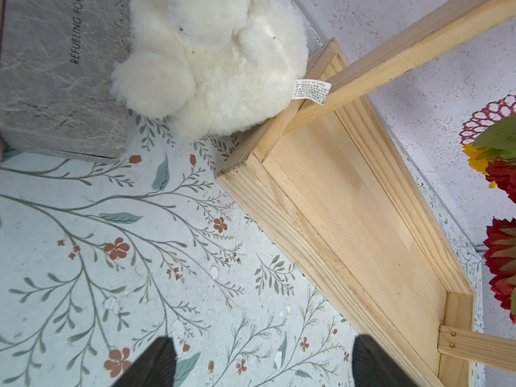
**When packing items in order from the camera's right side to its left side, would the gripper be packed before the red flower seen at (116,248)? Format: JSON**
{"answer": "yes"}

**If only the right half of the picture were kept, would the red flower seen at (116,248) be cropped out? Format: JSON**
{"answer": "yes"}

